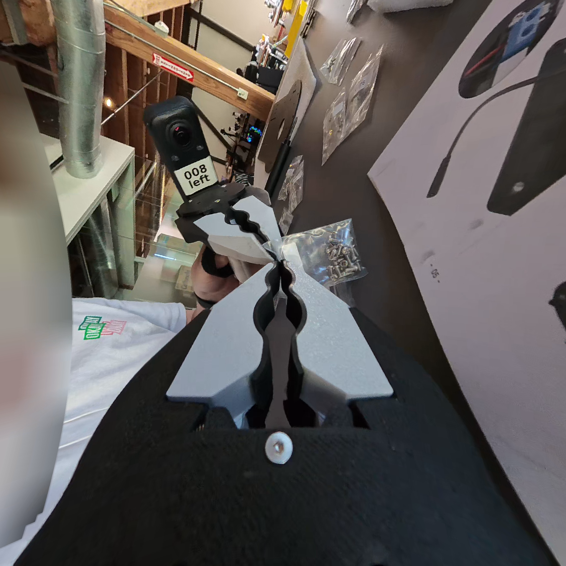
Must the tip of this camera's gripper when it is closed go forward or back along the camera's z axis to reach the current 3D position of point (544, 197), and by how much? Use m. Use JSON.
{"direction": "back", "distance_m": 0.087}

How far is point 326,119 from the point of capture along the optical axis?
0.26 meters

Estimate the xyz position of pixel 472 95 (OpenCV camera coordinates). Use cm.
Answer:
(8.4, -8.2, 10.5)

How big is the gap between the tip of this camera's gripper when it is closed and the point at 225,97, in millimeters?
3872

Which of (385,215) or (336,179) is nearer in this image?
(385,215)

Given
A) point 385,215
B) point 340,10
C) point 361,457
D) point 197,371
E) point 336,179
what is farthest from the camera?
point 340,10

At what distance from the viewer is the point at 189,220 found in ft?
0.72

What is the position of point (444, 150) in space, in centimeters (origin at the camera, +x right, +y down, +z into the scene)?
(7.5, -6.1, 10.9)

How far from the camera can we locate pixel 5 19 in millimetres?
1796

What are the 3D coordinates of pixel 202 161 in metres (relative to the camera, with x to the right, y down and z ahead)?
(-0.081, -0.123, 0.241)

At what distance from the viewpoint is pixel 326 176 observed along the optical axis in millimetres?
230

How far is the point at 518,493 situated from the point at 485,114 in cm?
12.6

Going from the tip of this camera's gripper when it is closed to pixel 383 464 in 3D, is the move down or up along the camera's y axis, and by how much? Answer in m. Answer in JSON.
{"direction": "down", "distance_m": 0.050}

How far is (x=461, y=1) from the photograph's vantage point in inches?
4.97

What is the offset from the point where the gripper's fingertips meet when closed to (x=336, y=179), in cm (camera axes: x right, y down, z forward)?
(4.9, -7.9, 5.8)

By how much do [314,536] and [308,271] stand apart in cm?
12.1

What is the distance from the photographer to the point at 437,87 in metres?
0.13

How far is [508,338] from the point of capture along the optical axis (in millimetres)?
62

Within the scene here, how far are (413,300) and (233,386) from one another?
0.291 feet

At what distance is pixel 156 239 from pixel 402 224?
3.35 metres

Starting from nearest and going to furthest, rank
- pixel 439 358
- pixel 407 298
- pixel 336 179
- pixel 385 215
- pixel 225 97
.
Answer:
pixel 439 358 → pixel 407 298 → pixel 385 215 → pixel 336 179 → pixel 225 97

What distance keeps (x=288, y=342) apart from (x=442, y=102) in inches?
7.56

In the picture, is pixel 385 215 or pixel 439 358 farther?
pixel 385 215

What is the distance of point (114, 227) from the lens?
13.867ft

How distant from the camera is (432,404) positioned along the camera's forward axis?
0.06 metres

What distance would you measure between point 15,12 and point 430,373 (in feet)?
11.36

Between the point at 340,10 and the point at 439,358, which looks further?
the point at 340,10
